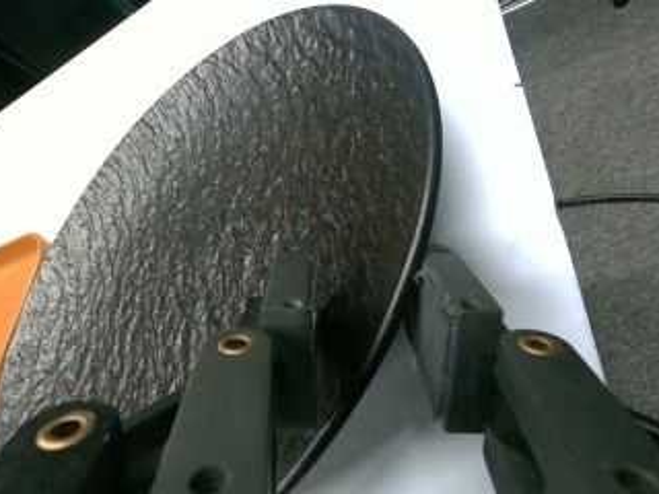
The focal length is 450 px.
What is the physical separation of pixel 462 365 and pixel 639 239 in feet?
2.58

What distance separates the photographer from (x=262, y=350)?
6.8 centimetres

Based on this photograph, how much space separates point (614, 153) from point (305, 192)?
2.714ft

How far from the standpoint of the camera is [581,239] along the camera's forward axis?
0.75 metres

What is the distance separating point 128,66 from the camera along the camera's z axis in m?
0.34

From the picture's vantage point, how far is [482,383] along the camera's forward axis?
0.07 meters

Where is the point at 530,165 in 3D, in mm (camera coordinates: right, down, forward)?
(58, -23, 129)

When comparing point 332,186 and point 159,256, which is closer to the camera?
point 332,186

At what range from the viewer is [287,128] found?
17.2 centimetres

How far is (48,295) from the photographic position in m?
0.20

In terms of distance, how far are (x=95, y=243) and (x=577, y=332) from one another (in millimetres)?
197

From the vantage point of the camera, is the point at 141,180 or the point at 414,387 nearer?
the point at 414,387

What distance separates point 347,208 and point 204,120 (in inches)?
4.47

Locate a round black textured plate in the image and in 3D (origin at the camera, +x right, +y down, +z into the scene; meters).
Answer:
(227,204), at (-0.040, -0.017, 0.175)

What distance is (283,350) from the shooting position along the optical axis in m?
0.07

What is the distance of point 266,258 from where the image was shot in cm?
14.4

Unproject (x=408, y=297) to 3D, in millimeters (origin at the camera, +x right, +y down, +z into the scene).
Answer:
(16, 10, 90)

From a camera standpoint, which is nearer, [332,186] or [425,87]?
[425,87]
